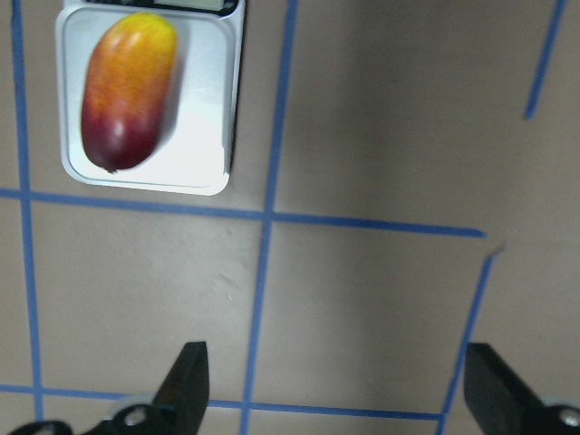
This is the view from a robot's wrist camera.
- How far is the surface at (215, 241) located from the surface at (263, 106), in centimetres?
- 14.3 cm.
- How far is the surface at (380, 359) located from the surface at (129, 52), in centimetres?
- 39.6 cm.
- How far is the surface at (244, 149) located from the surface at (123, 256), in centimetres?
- 16.6 cm.
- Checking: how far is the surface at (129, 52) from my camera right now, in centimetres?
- 31.7 cm.
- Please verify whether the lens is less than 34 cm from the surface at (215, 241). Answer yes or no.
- No.
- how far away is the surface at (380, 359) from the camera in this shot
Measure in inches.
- 18.8 in.
